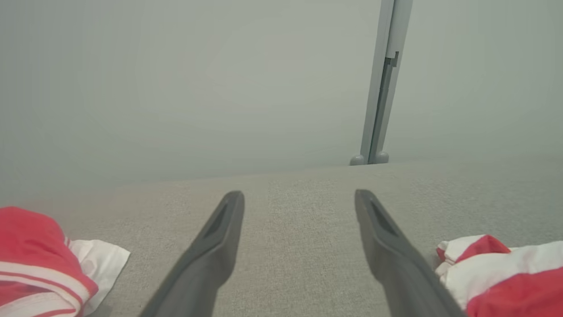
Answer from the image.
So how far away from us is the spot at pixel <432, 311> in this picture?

0.056 m

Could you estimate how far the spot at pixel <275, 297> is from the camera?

0.230 m

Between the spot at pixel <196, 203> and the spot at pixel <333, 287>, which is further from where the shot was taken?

the spot at pixel <196, 203>

